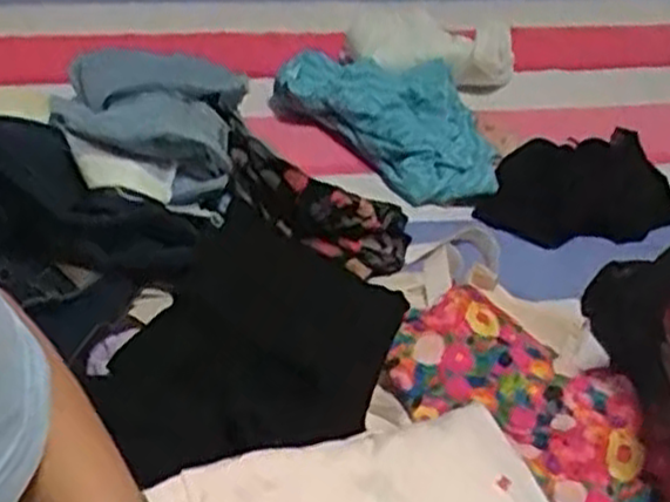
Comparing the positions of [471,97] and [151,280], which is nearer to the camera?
[151,280]

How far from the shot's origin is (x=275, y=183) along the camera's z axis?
0.758 m

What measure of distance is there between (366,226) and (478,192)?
144mm

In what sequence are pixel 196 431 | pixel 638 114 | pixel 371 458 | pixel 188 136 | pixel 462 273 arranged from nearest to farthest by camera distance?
1. pixel 371 458
2. pixel 196 431
3. pixel 188 136
4. pixel 462 273
5. pixel 638 114

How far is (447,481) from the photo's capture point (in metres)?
0.564

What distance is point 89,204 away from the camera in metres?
0.680

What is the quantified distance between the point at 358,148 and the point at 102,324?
33.3 centimetres

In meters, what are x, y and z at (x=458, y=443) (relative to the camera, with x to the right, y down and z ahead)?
(0.083, 0.130, 0.590)

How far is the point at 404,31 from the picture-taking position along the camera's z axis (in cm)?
96.7

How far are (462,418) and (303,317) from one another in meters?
0.180

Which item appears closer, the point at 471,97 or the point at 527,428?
the point at 527,428

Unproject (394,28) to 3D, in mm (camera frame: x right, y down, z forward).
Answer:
(66, -247, 972)

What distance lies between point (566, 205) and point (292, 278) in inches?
11.18

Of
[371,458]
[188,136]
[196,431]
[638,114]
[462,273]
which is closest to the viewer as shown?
[371,458]

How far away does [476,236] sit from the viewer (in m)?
0.813

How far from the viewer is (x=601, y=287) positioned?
77.8cm

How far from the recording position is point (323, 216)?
0.766 m

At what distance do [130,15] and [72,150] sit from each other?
51.3 centimetres

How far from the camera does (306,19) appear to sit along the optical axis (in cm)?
106.2

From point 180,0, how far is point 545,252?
61.9cm

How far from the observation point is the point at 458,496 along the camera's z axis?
55.8 centimetres

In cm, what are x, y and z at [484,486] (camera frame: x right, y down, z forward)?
(9.7, 15.3, 56.9)

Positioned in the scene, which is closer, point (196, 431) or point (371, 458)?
point (371, 458)
